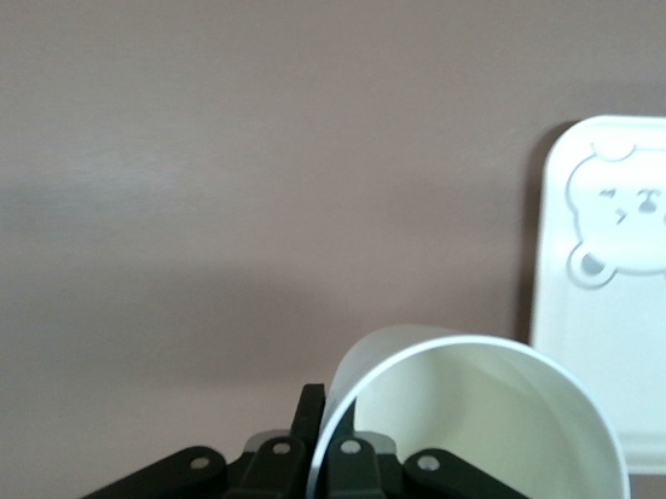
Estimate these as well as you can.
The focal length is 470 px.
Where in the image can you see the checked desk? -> This photo doesn't show any checked desk.
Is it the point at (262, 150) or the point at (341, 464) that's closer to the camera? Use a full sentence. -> Between the point at (262, 150) and the point at (341, 464), the one closer to the camera is the point at (341, 464).
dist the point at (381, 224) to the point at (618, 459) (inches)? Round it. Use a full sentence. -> The actual distance between the point at (381, 224) and the point at (618, 459) is close to 7 inches.
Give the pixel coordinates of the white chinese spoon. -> I can't spot any white chinese spoon.
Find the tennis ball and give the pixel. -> I can't find the tennis ball in this picture.
